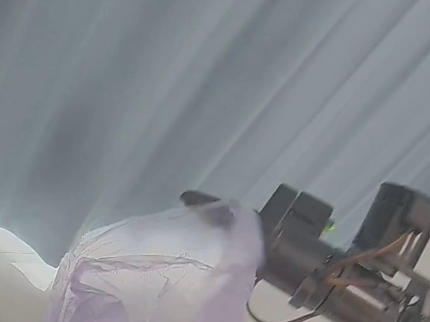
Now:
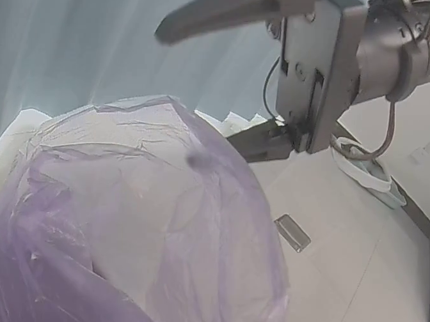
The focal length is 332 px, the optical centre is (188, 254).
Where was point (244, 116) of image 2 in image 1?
hidden
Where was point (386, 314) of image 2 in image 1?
out of view
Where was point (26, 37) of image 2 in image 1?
[110, 183]
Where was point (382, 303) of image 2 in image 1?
out of view
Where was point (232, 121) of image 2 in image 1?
hidden
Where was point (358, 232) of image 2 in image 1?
out of view
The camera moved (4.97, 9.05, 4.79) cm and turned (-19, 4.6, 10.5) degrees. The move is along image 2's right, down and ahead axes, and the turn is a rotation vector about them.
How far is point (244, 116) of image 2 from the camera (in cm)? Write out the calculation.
In image 1: hidden, so can't triangulate
Depth by eye: about 126.1 cm
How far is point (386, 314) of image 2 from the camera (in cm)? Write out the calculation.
In image 1: out of view, so can't triangulate
Depth by eye: about 98.3 cm
